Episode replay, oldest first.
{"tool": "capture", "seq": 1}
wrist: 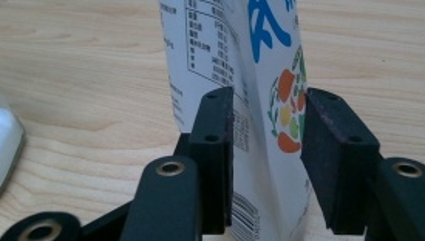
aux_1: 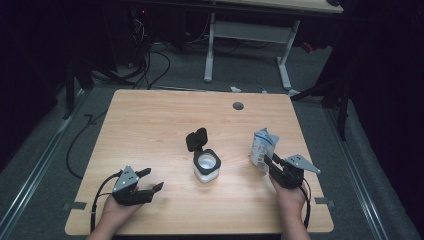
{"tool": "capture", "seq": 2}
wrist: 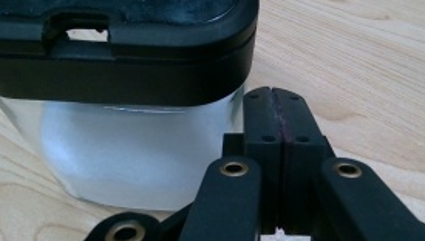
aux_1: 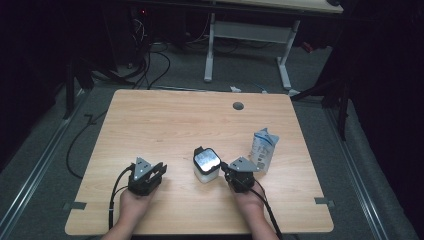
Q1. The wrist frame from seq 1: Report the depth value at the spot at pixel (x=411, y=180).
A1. 63 millimetres

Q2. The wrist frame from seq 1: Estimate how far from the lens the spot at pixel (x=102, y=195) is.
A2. 198 millimetres

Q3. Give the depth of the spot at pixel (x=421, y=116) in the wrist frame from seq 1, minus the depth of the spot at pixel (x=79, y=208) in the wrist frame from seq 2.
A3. 64 millimetres

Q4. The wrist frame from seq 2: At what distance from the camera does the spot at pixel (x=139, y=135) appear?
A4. 100 millimetres

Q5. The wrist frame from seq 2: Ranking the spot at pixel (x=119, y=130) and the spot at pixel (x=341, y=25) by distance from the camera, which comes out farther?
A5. the spot at pixel (x=341, y=25)

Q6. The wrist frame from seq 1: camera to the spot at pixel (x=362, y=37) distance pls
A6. 278 millimetres

